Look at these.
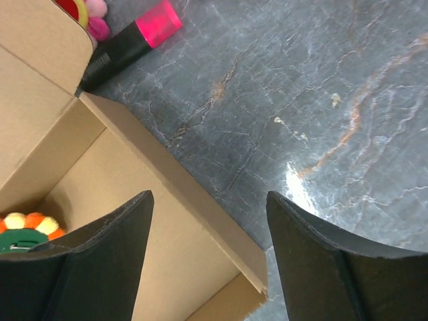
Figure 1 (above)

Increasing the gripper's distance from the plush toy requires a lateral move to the right.
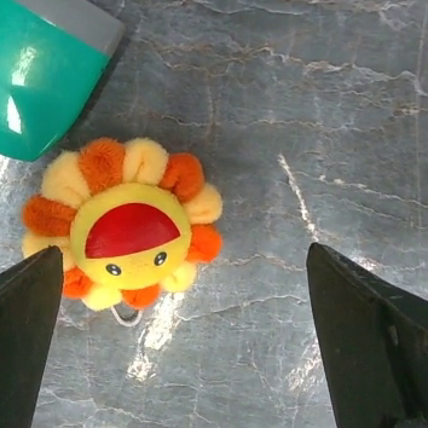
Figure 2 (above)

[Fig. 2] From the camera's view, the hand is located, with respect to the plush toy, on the right.
